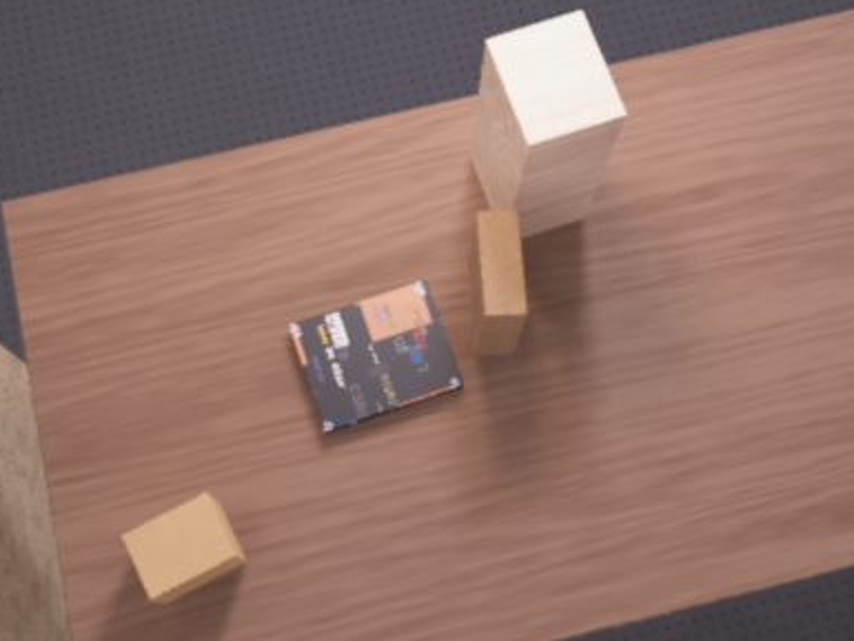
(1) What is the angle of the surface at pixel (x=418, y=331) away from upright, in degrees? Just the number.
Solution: 90
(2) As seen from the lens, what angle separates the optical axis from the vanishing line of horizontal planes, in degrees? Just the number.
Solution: 74
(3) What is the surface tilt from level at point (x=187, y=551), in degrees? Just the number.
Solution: 0
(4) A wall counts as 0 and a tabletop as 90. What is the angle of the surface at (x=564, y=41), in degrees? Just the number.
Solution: 90
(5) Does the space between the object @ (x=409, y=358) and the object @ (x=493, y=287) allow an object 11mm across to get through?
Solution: yes
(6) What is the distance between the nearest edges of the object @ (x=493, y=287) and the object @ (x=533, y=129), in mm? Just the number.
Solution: 18
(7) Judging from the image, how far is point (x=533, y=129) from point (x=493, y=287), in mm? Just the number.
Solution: 149
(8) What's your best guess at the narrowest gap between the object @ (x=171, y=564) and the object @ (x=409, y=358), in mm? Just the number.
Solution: 125
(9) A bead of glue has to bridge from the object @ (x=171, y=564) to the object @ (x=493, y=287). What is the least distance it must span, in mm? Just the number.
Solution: 296
